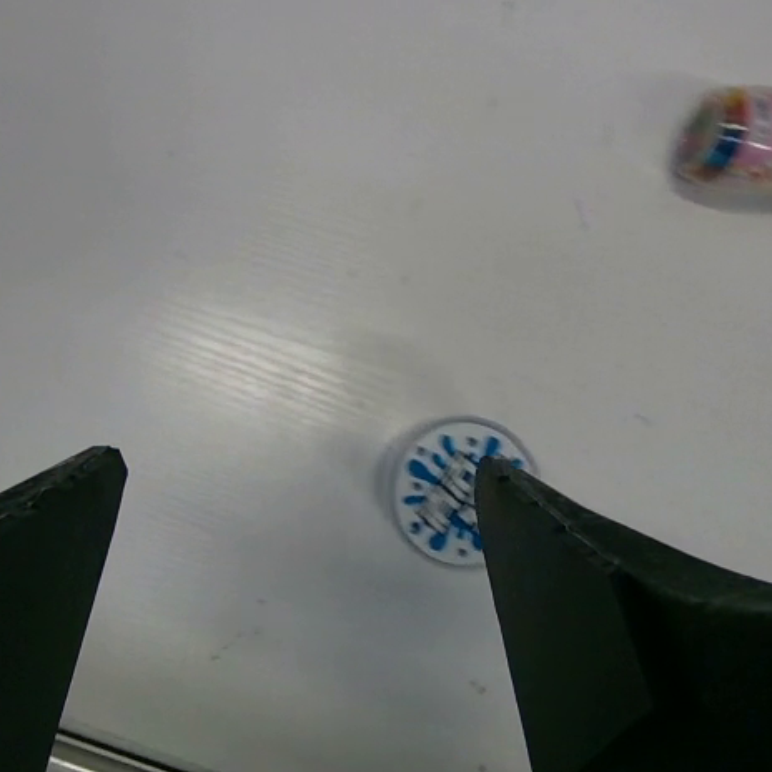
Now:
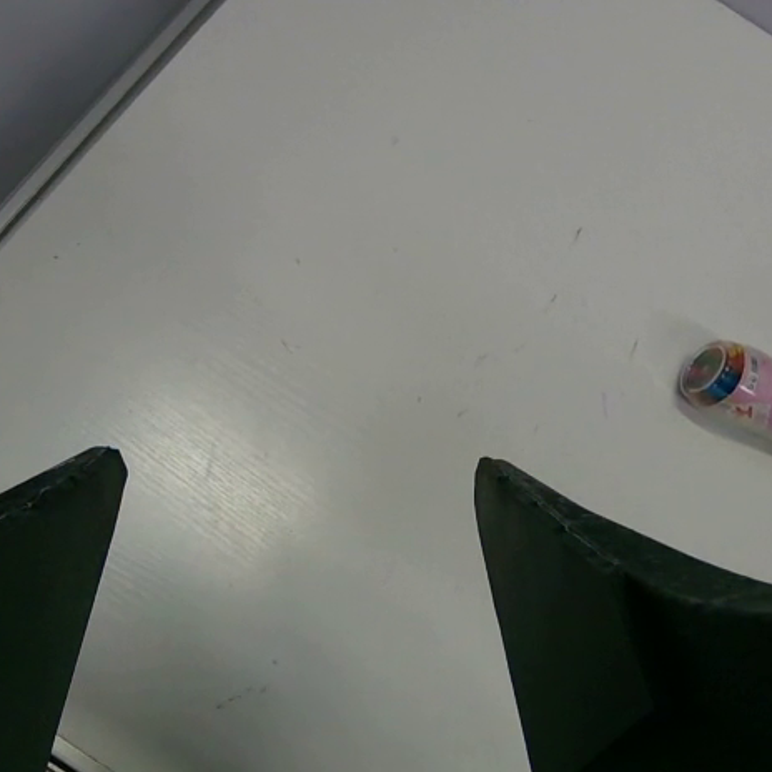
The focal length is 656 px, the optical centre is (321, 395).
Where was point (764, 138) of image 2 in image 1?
out of view
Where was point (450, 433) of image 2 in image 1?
[397, 303]
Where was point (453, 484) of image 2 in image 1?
[414, 361]
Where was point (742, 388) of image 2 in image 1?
[753, 145]
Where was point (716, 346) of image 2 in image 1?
[710, 100]
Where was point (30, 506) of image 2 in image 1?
on the gripper
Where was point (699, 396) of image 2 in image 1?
[700, 171]
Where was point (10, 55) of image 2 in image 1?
out of view
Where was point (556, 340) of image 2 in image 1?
[505, 153]
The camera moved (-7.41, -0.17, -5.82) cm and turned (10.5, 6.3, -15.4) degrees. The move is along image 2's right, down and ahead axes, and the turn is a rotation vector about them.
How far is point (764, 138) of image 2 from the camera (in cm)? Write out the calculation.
In image 1: out of view, so can't triangulate
Depth by eye ≈ 49.3 cm
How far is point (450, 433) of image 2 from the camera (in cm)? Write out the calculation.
In image 1: (397, 303)
Lens distortion: small
With the camera's turn undone = (397, 303) rotated by (-10.5, -6.3, 15.4) degrees = (330, 436)
Parallax in x = 330 − 450 = -120 px
Pixels from centre = 330 − 321 = 9 px
Depth = (focal length × move right − pixels from centre × move ahead) / parallax = (656 × (-7.41) − 9 × (-5.82)) / (-120) = (-4860.96 − (-52.38)) / (-120) = -4808.58 / (-120) = 40.1 cm
